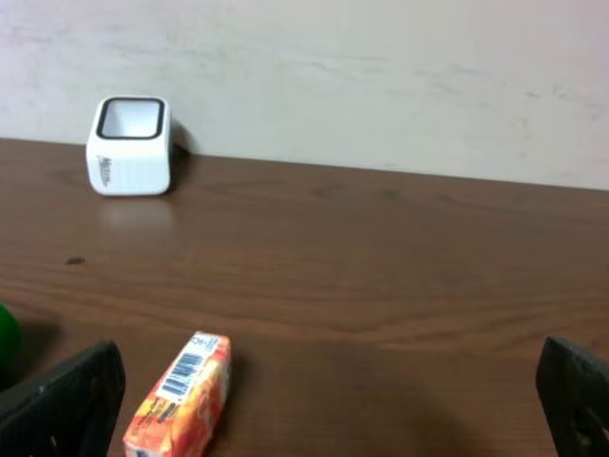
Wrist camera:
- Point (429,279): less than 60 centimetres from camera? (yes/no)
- Yes
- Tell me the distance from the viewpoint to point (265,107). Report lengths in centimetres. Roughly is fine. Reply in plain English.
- Seen from the camera, point (265,107) lies at a depth of 57 centimetres.
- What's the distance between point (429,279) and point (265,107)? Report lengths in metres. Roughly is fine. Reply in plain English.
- The direct distance between point (429,279) and point (265,107) works out to 0.33 metres.
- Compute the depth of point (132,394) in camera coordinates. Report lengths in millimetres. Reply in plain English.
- Point (132,394) has a depth from the camera of 267 millimetres.
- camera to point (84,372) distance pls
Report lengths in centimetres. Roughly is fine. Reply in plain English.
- The range from the camera to point (84,372) is 8 centimetres.
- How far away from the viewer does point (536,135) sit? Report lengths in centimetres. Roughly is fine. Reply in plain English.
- The range from the camera to point (536,135) is 55 centimetres.
